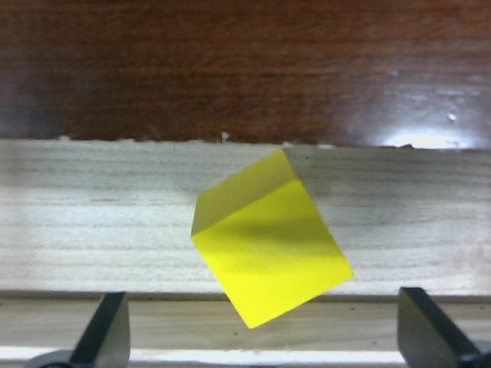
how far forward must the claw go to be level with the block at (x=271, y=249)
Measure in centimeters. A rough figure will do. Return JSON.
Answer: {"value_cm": 2}
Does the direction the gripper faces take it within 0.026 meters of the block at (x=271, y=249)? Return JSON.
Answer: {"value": true}
